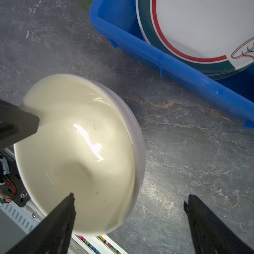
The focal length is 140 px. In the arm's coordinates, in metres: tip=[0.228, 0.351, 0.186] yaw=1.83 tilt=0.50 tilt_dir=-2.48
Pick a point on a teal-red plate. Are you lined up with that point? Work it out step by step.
Teal-red plate: pixel (211, 28)
Going straight down, the gripper lands at: (134, 190)
Offset right in the image: about 0.091 m
Offset up in the image: about 0.172 m
Image right, in the arm's axes = (cos(yaw), sin(yaw)) = (cos(1.83), sin(1.83)) = (-0.256, 0.967)
Image up, in the arm's axes = (-sin(yaw), cos(yaw)) = (-0.967, -0.256)
Move = offset right * image right + offset up * image up = 0.091 * (-0.256, 0.967) + 0.172 * (-0.967, -0.256) = (-0.190, 0.044) m
New position = tip + move = (0.228, 0.351) + (-0.190, 0.044) = (0.038, 0.395) m
Distance to move = sqrt((-0.190)^2 + 0.044^2) = 0.195 m
Lined up (within 0.02 m)? 0.195 >= 0.02, so no
